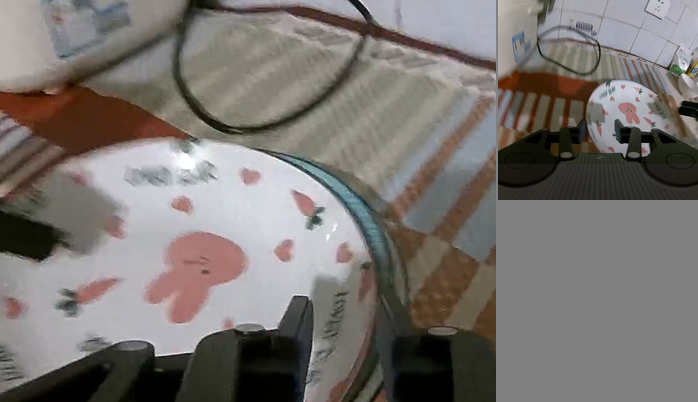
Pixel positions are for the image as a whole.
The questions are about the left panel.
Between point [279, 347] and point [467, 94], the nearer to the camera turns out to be point [279, 347].
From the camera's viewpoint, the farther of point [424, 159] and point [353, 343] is point [424, 159].
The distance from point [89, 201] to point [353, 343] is 17 cm.
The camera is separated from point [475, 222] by 29 cm.
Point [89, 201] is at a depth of 29 cm.
